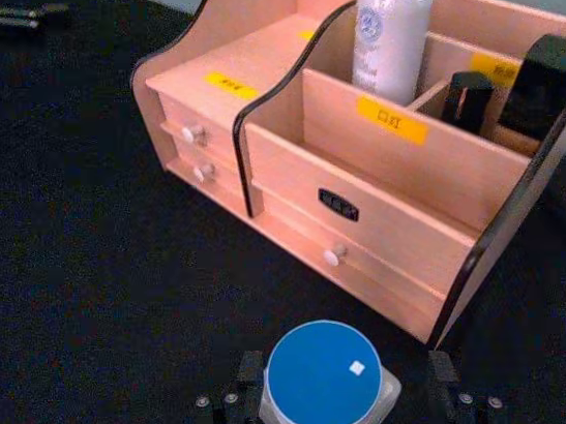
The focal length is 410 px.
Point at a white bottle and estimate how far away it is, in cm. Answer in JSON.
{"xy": [394, 12], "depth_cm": 22.8}
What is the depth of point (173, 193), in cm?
34.7
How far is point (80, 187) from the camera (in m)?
0.351
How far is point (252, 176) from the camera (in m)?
0.289
